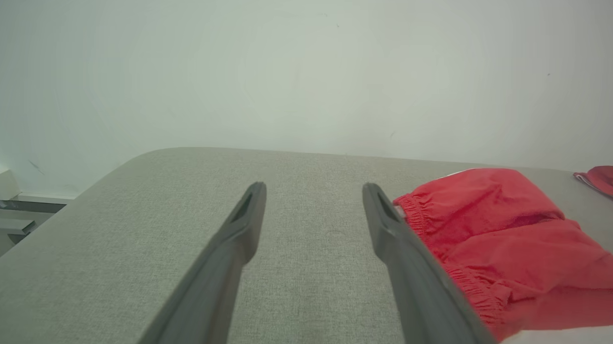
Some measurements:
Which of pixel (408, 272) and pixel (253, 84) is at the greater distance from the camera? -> pixel (253, 84)
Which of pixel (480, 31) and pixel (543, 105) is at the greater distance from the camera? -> pixel (543, 105)
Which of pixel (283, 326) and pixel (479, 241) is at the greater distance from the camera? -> pixel (479, 241)
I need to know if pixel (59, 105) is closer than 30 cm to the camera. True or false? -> false
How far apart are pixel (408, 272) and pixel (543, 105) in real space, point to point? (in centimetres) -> 87 cm
